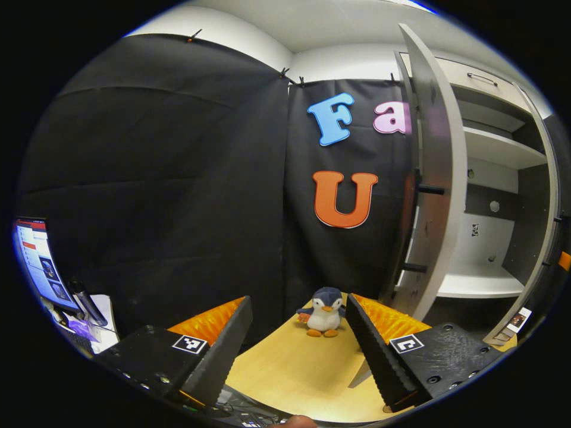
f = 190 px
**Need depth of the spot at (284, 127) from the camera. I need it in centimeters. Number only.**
89.0

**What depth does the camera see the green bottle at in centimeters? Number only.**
Green bottle not visible.

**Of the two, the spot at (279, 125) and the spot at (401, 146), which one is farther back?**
spot at (279, 125)

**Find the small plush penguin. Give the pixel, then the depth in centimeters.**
(324, 312), 53.4 cm

